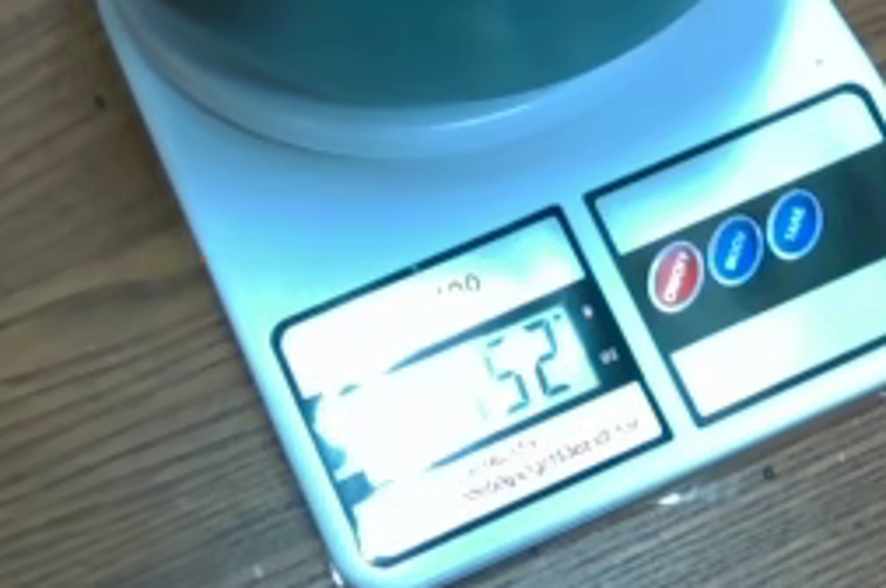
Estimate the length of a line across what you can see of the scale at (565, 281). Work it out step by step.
Physical size ≈ 15.1 cm
Edge pixels: (217, 293), (838, 17)
Apparent size = √((838 − 217)² + (293 − 17)²) = 680 px
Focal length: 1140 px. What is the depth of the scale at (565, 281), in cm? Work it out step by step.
Distance = focal length × physical size ÷ apparent size = 1140 × 15.1 ÷ 680 = 25.3 cm
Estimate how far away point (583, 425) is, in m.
0.235
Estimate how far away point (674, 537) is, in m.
0.244
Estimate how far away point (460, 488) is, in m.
0.231
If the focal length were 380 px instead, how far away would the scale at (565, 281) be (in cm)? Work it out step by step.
Distance = focal length × physical size ÷ apparent size = 380 × 15.1 ÷ 680 = 8.4 cm
